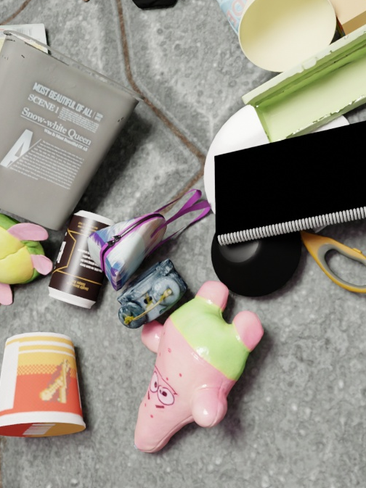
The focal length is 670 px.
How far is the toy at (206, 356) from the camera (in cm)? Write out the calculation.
Edge pixels: (224, 284), (143, 452)
Physical size ≈ 23.4 cm
Size in the image = √((224 - 143)² + (452 - 284)²) = 187 px
Distance from the camera = focal length · physical size / size in the image = 670 · 23.4 / 187 = 83.8 cm
